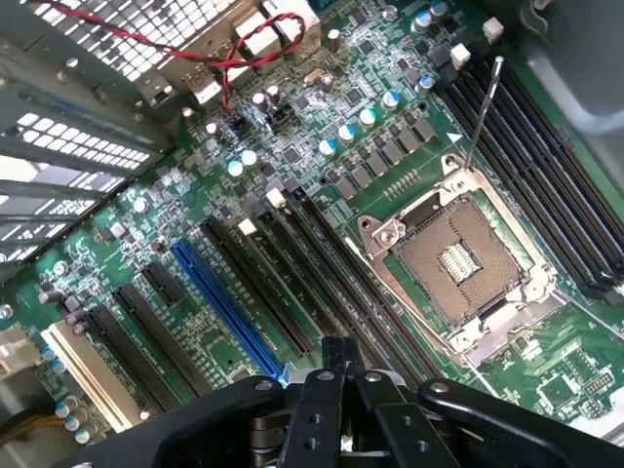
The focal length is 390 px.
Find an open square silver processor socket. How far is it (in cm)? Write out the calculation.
Pixel: (466, 263)
Edges: (402, 304), (517, 219)
Size in the image = sqrt((517 - 402)^2 + (304 - 219)^2) = 143 px
Real size: about 7.7 cm
Depth = focal length * real size / size in the image = 390 * 7.7 / 143 = 21.0 cm
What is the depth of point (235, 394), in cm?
9.8
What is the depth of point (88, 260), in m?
0.215
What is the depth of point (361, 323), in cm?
21.1
